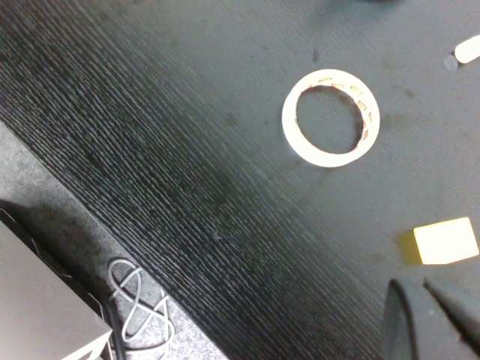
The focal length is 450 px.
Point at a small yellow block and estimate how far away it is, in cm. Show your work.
Location: (447, 241)
Edge pixels: (442, 222), (451, 262)
Size in the image = sqrt((451 - 442)^2 + (262 - 222)^2) = 41 px
Physical size: about 3.9 cm
Distance from the camera = focal length * physical size / size in the image = 450 * 3.9 / 41 = 42.8 cm
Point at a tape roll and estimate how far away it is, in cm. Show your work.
Location: (337, 79)
Edge pixels: (308, 74), (352, 161)
Size in the image = sqrt((352 - 308)^2 + (161 - 74)^2) = 97 px
Physical size: about 9.7 cm
Distance from the camera = focal length * physical size / size in the image = 450 * 9.7 / 97 = 45.0 cm
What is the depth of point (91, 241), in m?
1.135
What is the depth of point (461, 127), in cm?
50.2
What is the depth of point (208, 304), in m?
0.410
